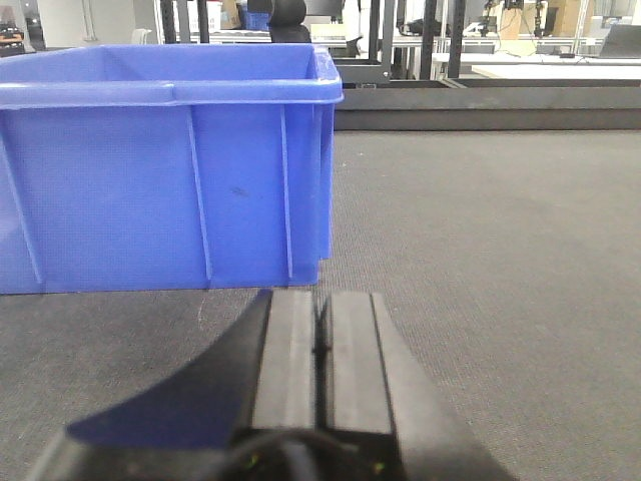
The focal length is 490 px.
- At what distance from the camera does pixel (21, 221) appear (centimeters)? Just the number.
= 37.2
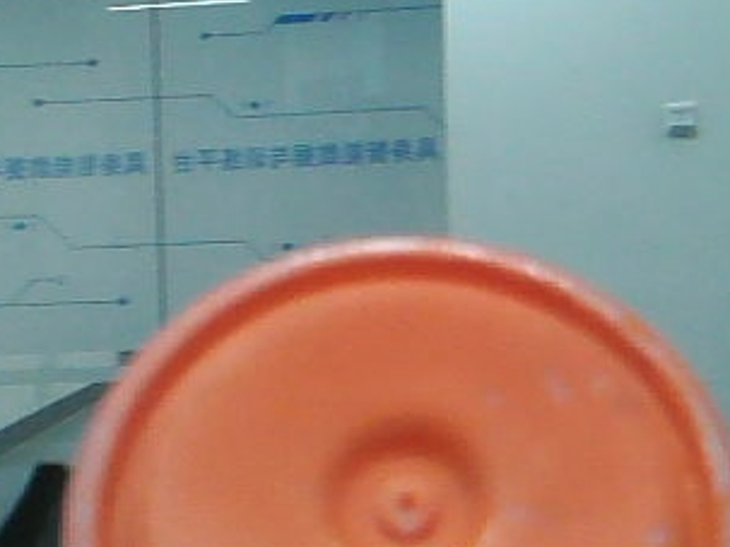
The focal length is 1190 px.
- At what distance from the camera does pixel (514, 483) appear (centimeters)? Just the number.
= 8.7
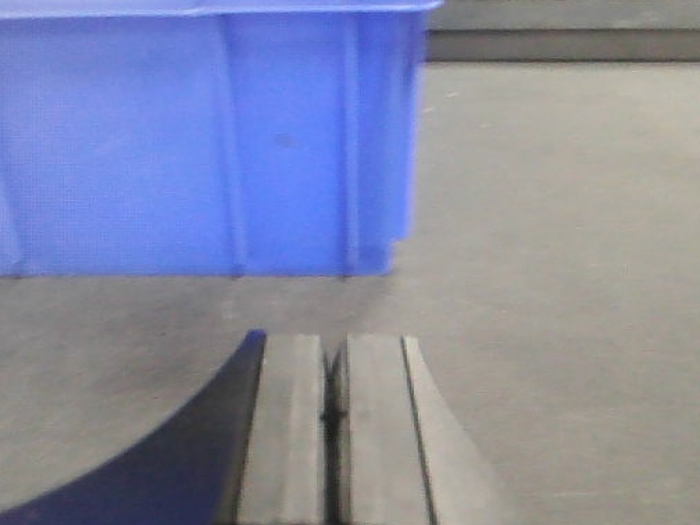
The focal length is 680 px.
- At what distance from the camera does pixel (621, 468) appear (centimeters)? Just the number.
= 28.4
